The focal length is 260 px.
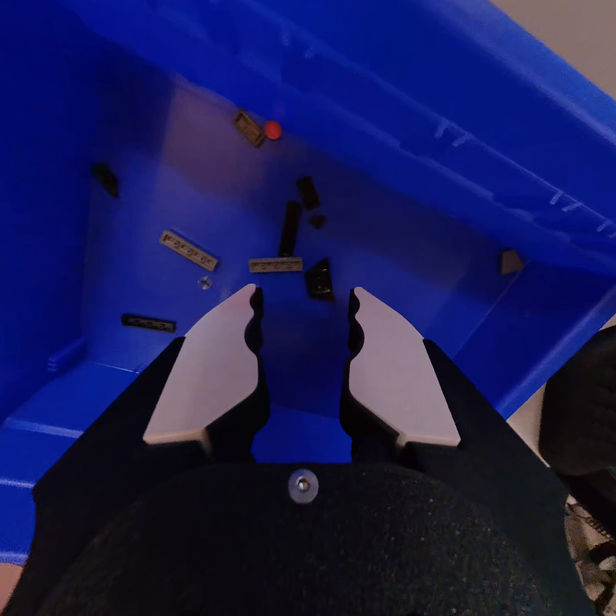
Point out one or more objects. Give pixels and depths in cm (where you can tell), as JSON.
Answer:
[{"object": "blue bin", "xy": [433, 140], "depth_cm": 8.2}, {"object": "grey studded plate", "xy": [275, 265], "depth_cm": 15.8}, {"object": "black wedge plate", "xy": [320, 279], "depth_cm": 16.6}, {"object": "red round stud", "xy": [273, 129], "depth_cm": 12.7}, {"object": "tiny clear stud", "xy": [204, 282]}]

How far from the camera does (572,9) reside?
0.121 m

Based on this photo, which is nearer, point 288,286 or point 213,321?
point 213,321

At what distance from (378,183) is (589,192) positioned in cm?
9.0

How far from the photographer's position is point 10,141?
0.308 ft

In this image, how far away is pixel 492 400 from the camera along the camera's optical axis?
0.171 metres

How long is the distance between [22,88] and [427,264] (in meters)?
0.202

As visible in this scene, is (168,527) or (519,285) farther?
(519,285)

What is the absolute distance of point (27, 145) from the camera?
100 mm

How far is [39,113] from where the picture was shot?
0.327ft

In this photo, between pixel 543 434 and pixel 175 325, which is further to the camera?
pixel 543 434

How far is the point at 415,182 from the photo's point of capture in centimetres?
12.5

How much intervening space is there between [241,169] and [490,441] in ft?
0.500

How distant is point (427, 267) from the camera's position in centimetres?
17.1

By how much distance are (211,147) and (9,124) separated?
7.2cm

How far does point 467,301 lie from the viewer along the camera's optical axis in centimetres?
18.5

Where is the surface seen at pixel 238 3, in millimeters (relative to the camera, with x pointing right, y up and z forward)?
(-16, 70, 59)

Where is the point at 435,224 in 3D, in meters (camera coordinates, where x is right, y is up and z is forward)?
(0.078, 0.051, 0.159)
